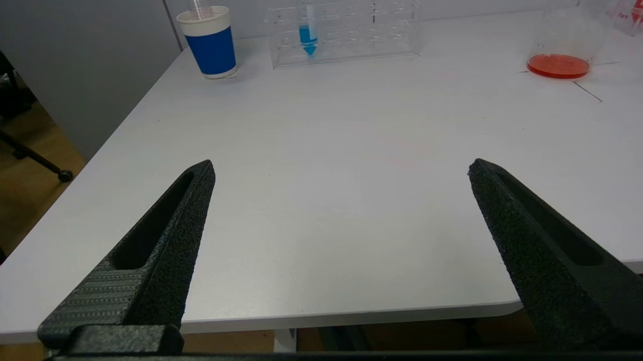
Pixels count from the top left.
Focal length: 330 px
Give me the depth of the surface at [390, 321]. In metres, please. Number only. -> 0.221
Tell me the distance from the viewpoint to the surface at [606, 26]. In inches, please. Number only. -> 15.7
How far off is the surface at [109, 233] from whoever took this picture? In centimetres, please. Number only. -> 29.4
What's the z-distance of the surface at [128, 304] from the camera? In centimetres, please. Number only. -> 6.5
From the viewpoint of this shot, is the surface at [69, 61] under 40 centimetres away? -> No
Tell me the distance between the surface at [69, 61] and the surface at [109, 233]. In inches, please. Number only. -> 28.1
